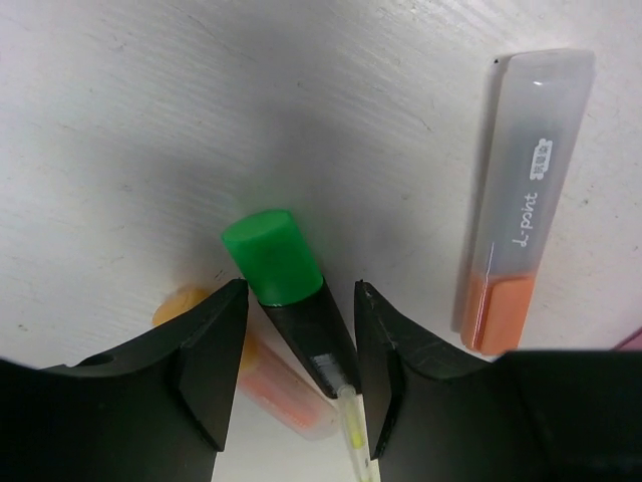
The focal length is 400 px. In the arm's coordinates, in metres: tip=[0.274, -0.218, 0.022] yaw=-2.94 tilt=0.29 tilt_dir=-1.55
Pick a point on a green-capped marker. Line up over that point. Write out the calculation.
Green-capped marker: at (273, 259)
Going straight down, the gripper lands at: (299, 289)
Error right in the image ≈ -0.009 m
Error up in the image ≈ 0.018 m
Image right, in the arm's axes = (cos(yaw), sin(yaw)) = (cos(-2.94), sin(-2.94)) = (-0.980, -0.200)
Image up, in the arm's axes = (-sin(yaw), cos(yaw)) = (0.200, -0.980)
Move = error right × image right + error up × image up = -0.009 × (-0.980, -0.200) + 0.018 × (0.200, -0.980) = (0.012, -0.016) m
New position = tip + move = (0.274, -0.218) + (0.012, -0.016) = (0.286, -0.234) m
Distance to move = √(0.012² + (-0.016)²) = 0.02000 m
Lined up to begin with (within 0.02 m)? 0.02000 ≥ 0.02, so no
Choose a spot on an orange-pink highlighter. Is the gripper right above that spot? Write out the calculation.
Orange-pink highlighter: at (276, 392)
Going straight down, the gripper lands at: (299, 289)
Error right in the image ≈ -0.013 m
Error up in the image ≈ -0.063 m
Image right, in the arm's axes = (cos(yaw), sin(yaw)) = (cos(-2.94), sin(-2.94)) = (-0.980, -0.200)
Image up, in the arm's axes = (-sin(yaw), cos(yaw)) = (0.200, -0.980)
Move = error right × image right + error up × image up = -0.013 × (-0.980, -0.200) + (-0.063) × (0.200, -0.980) = (0.000, 0.064) m
New position = tip + move = (0.274, -0.218) + (0.000, 0.064) = (0.274, -0.154) m
Distance to move = √(0.000² + 0.064²) = 0.064 m
Lined up (within 0.02 m)? 0.064 ≥ 0.02, so no
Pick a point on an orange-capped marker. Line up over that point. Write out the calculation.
Orange-capped marker: at (522, 201)
Going straight down, the gripper lands at: (299, 289)
Error right in the image ≈ 0.072 m
Error up in the image ≈ 0.038 m
Image right, in the arm's axes = (cos(yaw), sin(yaw)) = (cos(-2.94), sin(-2.94)) = (-0.980, -0.200)
Image up, in the arm's axes = (-sin(yaw), cos(yaw)) = (0.200, -0.980)
Move = error right × image right + error up × image up = 0.072 × (-0.980, -0.200) + 0.038 × (0.200, -0.980) = (-0.063, -0.052) m
New position = tip + move = (0.274, -0.218) + (-0.063, -0.052) = (0.211, -0.270) m
Distance to move = √((-0.063)² + (-0.052)²) = 0.082 m
Lined up to begin with (within 0.02 m)? 0.082 ≥ 0.02, so no
